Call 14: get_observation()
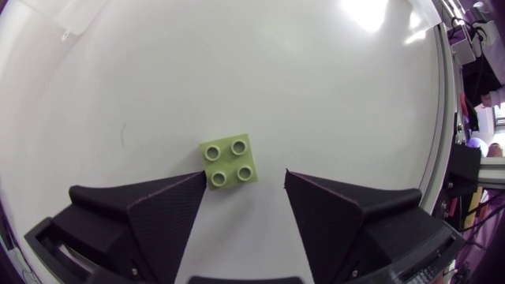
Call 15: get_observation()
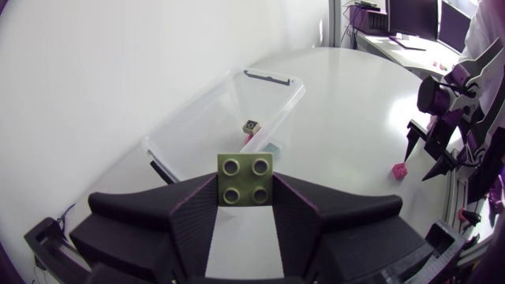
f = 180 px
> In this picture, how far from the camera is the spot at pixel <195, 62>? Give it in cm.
It's 59.9 cm away.
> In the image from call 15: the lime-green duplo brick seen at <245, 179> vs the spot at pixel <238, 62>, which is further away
The spot at pixel <238, 62> sits farther back.
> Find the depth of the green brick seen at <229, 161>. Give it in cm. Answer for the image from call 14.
About 11.2 cm from the camera.
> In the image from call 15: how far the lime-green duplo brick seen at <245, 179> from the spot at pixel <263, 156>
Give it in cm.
It comes to 1.7 cm.
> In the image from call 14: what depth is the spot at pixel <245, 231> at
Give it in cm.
Roughly 12.4 cm.
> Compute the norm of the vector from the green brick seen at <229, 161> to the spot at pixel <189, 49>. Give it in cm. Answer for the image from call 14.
I'd say 9.3 cm.
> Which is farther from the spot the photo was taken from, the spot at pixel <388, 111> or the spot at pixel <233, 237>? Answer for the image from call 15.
I'd go with the spot at pixel <388, 111>.
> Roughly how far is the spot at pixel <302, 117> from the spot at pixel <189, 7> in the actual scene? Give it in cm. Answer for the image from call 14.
14.1 cm
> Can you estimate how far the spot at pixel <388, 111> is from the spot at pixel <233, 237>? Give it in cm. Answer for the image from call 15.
approx 57.6 cm
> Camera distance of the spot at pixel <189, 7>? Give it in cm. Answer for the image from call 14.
Roughly 13.1 cm from the viewpoint.
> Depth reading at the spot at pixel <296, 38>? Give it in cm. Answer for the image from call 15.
95.8 cm or so.
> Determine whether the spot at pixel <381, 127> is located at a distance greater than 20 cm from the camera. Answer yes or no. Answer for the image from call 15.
Yes
